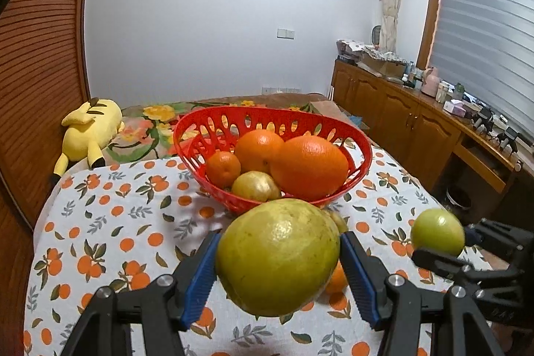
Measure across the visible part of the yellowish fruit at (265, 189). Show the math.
True size ≈ 5.7 cm
Opposite edges: (236, 179), (282, 195)
Size in the image = sqrt((282 - 236)^2 + (195 - 179)^2) = 49 px
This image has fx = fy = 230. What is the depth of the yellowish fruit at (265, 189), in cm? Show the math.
Distance = focal length * true size / size in the image = 230 * 5.7 / 49 = 26.8 cm
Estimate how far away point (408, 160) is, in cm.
147.2
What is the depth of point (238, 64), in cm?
187.6
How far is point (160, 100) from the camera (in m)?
1.808
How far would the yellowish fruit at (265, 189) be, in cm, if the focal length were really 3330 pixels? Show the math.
Distance = focal length * true size / size in the image = 3330 * 5.7 / 49 = 387.4 cm
